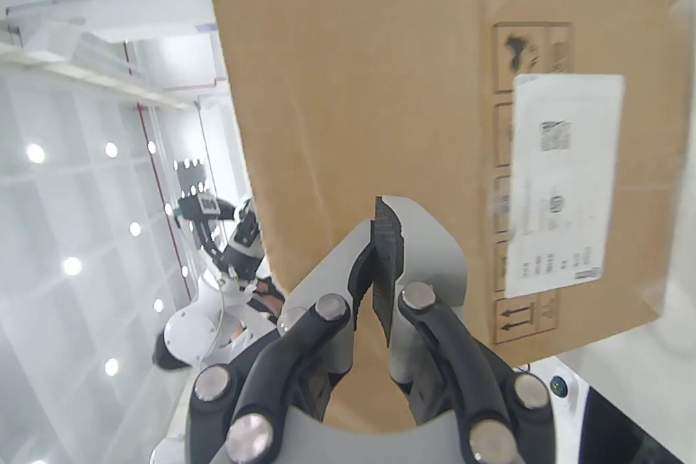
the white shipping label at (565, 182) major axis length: 5 inches
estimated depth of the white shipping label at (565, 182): 7 inches
